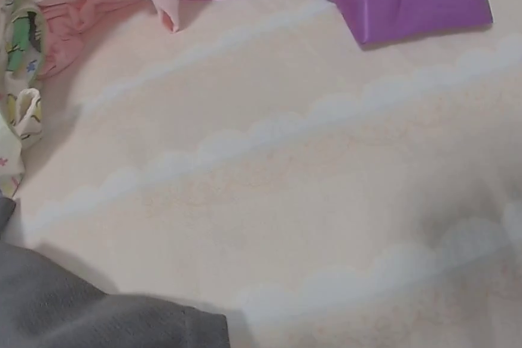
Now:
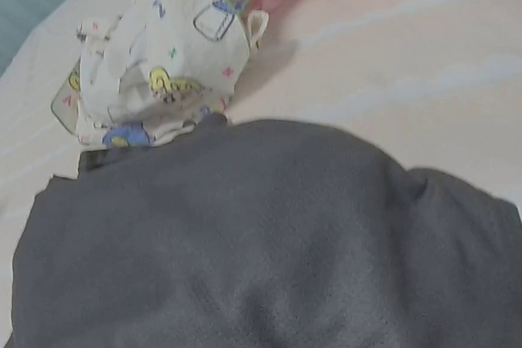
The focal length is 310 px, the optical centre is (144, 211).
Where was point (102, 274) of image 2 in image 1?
out of view
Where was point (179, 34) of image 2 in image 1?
out of view
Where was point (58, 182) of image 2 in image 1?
out of view
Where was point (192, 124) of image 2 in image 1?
out of view
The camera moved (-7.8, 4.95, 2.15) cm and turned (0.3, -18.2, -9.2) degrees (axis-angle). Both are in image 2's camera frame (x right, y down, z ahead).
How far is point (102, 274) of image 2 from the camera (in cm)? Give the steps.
Same point in image 1: out of view, so can't triangulate
Estimated depth ≈ 16.1 cm
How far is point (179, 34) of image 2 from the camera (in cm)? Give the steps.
Same point in image 1: out of view, so can't triangulate
Estimated depth ≈ 17.8 cm
